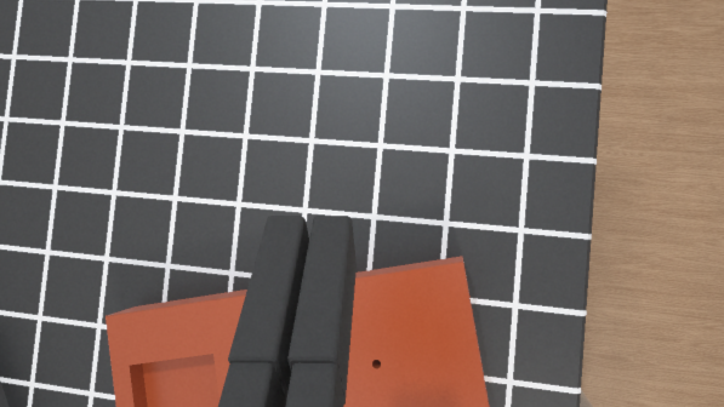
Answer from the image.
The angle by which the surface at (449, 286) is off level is 0°.
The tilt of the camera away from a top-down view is 11°.
